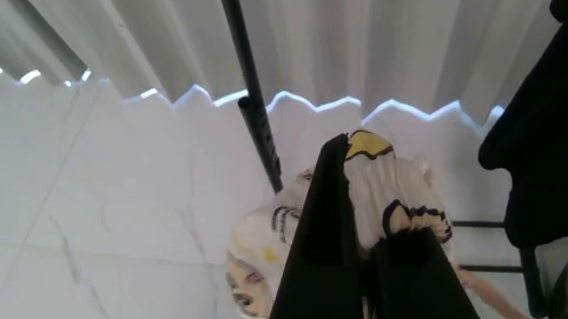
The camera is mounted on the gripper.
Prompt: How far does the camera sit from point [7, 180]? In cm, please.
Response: 148.6 cm.

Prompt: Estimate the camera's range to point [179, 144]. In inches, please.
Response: 58.0 in.

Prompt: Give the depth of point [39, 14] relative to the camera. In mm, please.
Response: 1427 mm.

